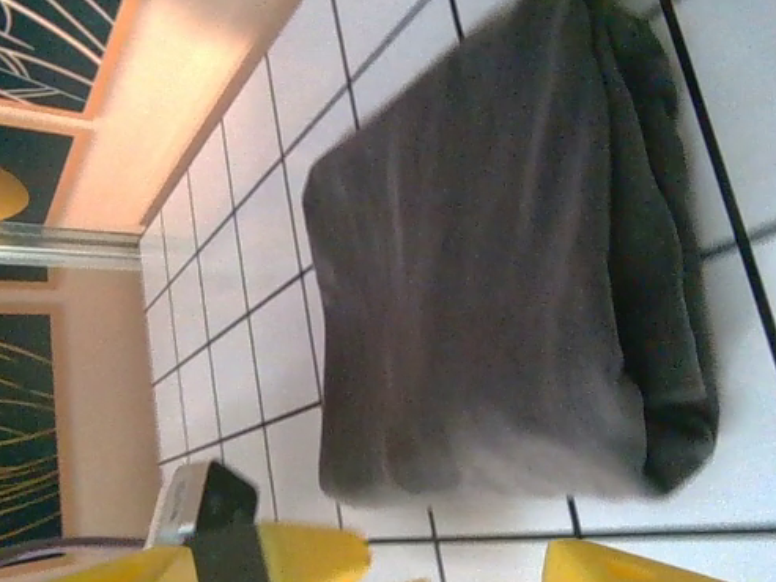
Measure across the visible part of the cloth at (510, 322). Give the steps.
Actual span ≈ 20.4 cm
Edge pixels: (493, 23), (521, 492)
Apparent span = sqrt((521 - 493)^2 + (492 - 23)^2) = 470 px
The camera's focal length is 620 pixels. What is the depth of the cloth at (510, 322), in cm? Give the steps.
Distance from the camera = focal length * actual span / apparent span = 620 * 20.4 / 470 = 26.9 cm
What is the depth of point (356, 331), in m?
0.377
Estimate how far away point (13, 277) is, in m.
0.796
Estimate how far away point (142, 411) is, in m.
0.821
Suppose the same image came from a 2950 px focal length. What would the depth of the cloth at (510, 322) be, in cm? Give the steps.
Distance from the camera = focal length * actual span / apparent span = 2950 * 20.4 / 470 = 128.0 cm
